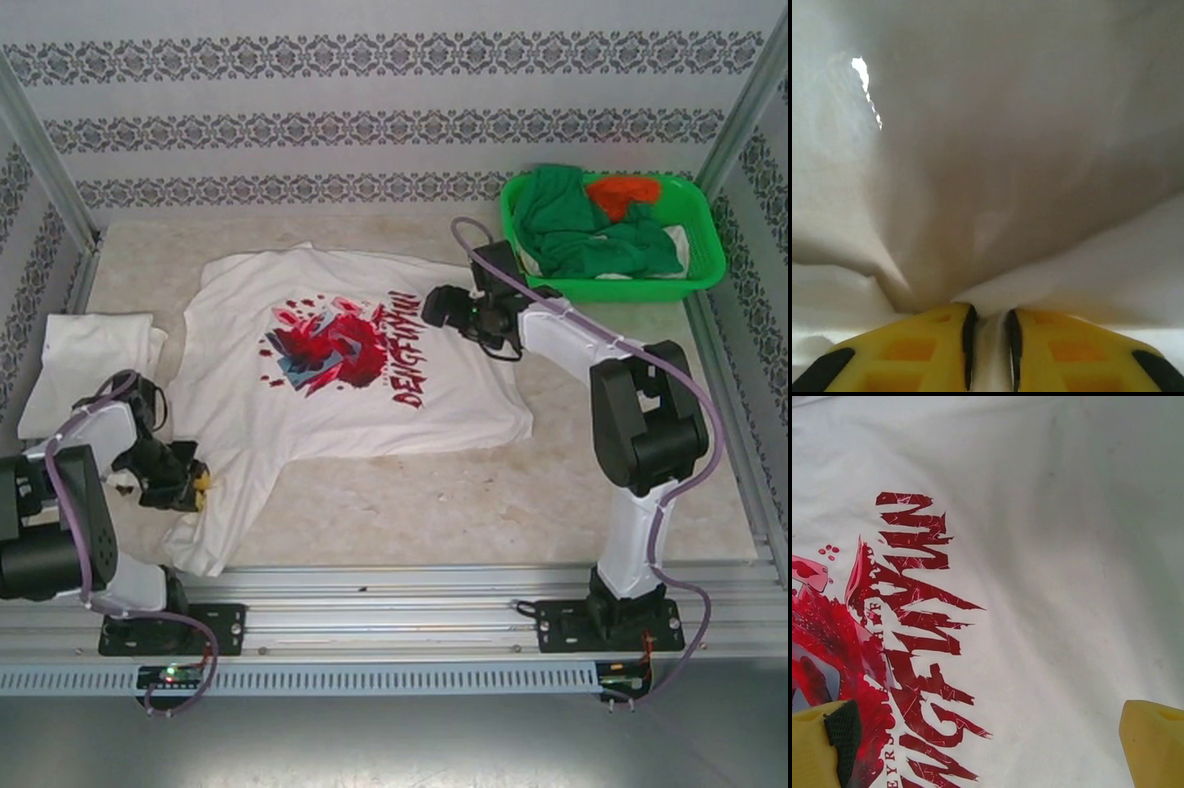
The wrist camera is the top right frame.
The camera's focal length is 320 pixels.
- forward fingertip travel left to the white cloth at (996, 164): 8 mm.
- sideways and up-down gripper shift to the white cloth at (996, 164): Right 1 mm / up 44 mm.
